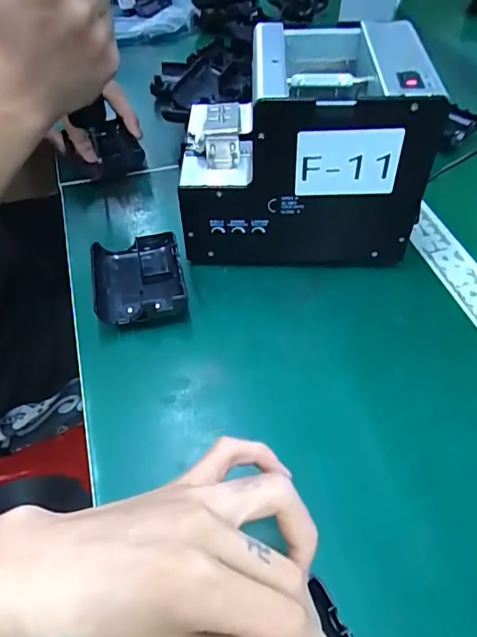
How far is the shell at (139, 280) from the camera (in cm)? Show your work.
Opposite edges: (92, 290), (183, 276)
Real size ~ 7.4 cm
Size in the image = sqrt((183 - 92)**2 + (290 - 276)**2) = 92 px
Focal length ~ 500 px
Depth = focal length * real size / size in the image = 500 * 7.4 / 92 = 40.2 cm
